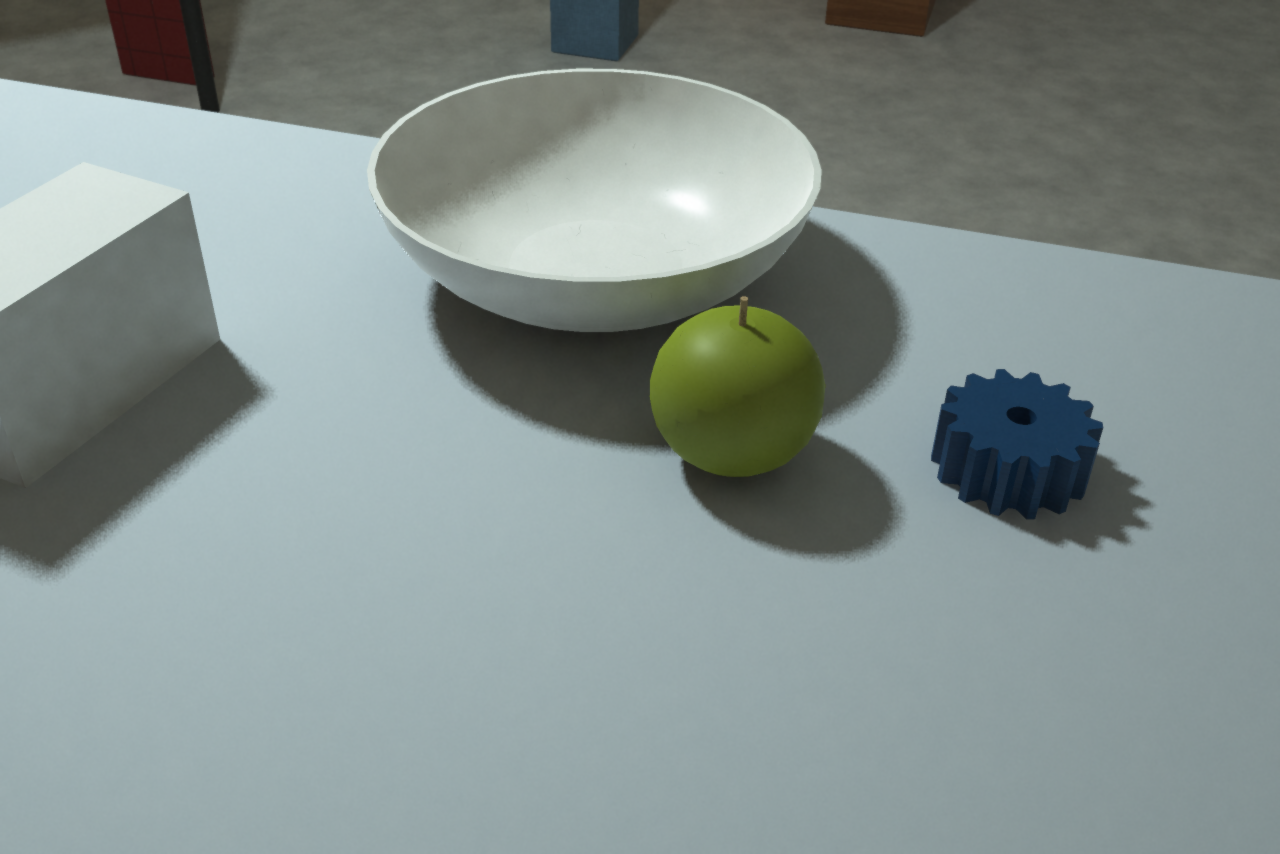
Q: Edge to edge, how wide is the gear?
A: 53 mm
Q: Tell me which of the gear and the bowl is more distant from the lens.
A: the bowl
